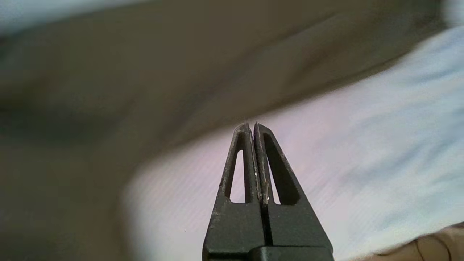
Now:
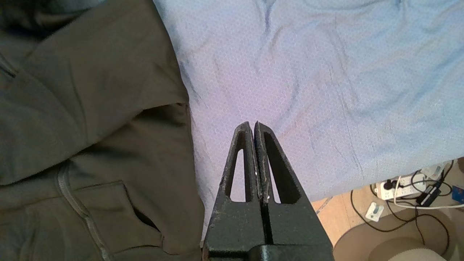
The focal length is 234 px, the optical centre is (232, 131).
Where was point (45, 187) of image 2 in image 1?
out of view
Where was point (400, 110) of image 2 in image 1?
[413, 168]
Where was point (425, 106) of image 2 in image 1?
[445, 160]
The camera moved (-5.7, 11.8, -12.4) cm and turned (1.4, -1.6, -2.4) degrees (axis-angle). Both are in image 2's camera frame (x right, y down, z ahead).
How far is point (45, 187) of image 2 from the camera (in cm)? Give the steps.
Match in image 1: out of view, so can't triangulate
Estimated depth: about 43.5 cm
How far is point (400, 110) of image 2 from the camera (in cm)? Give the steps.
Match in image 1: (413, 168)
Lens distortion: small
With the camera's turn undone = (413, 168) rotated by (-1.4, 1.6, 2.4) degrees = (423, 183)
Parallax in y = 183 - 110 = 73 px
Pixels from centre = 183 - 131 = 52 px
Depth = (focal length * move down - pixels from centre * move ahead) / parallax = (234 * 11.8 - 52 * (-12.4)) / 73 = (2761.2 - (-644.8)) / 73 = 3406 / 73 = 46.7 cm
